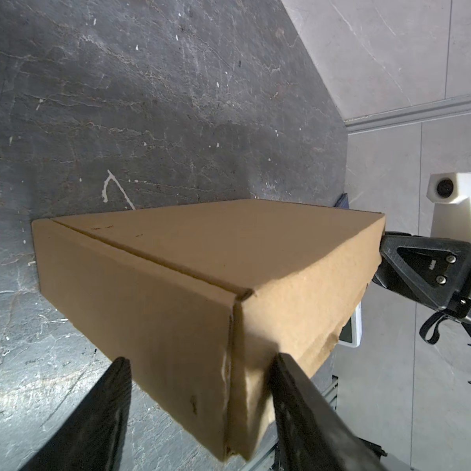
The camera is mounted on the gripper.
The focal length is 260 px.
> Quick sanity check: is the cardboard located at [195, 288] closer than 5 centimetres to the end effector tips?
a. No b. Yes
b
